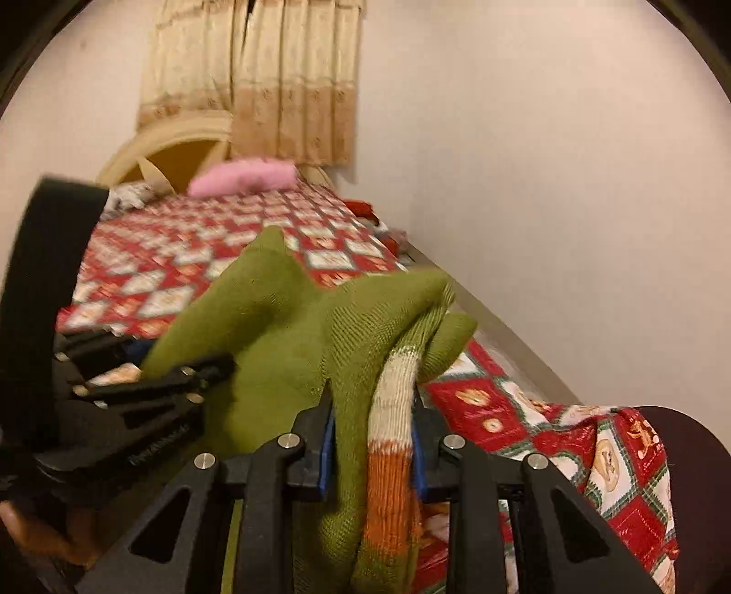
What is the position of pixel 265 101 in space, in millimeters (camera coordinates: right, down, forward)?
(-607, -1261, 1213)

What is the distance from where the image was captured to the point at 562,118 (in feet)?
2.169

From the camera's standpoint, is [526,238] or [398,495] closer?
[398,495]

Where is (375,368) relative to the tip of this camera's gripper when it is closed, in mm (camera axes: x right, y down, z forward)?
(2, -15, -17)

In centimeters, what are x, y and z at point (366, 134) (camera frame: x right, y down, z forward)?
(-1.3, -119.5, 157.7)

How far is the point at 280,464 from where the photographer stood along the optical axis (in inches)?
2.58

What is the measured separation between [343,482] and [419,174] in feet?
6.504

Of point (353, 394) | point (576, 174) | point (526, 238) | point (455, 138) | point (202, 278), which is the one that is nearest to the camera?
point (353, 394)

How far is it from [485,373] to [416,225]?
1789 mm

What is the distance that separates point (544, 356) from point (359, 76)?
1.941 metres

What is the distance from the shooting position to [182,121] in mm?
1112

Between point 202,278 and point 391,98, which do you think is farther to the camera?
point 391,98

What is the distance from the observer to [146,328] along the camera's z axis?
28.8 cm

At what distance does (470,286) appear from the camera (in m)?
1.466

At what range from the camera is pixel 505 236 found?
3.742 ft

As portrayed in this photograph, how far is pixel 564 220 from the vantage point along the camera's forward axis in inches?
32.18

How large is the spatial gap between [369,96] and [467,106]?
0.680 meters

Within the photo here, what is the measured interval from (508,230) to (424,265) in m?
0.799

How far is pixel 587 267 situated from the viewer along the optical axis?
2.492 ft

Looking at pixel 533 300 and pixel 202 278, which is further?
pixel 533 300

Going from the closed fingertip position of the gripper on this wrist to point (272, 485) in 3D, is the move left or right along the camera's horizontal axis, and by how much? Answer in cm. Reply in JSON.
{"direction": "left", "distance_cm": 2.5}

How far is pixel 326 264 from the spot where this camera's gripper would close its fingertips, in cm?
38.3

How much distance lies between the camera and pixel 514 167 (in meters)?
0.982

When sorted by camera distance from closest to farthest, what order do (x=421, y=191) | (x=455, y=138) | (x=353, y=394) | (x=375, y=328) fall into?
(x=353, y=394)
(x=375, y=328)
(x=455, y=138)
(x=421, y=191)

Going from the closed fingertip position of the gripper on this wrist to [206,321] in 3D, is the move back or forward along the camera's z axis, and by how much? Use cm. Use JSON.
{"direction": "forward", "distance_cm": 3.8}

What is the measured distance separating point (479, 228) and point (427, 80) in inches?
44.71

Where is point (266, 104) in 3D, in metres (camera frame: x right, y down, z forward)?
(-0.604, -1.239, 1.227)
